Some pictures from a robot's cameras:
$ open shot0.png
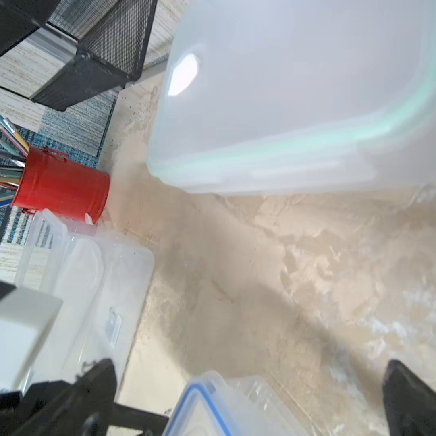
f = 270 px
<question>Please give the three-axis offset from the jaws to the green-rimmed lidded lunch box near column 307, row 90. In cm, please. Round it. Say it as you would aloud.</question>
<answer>right by two centimetres / up by eight centimetres / forward by six centimetres</answer>
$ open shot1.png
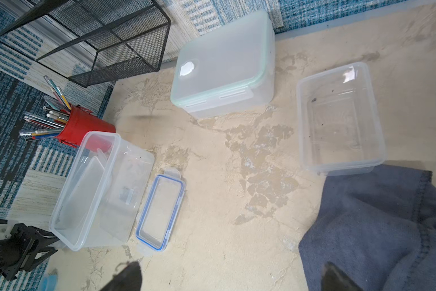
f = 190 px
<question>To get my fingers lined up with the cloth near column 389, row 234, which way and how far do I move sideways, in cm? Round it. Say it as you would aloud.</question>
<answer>right by fourteen centimetres</answer>
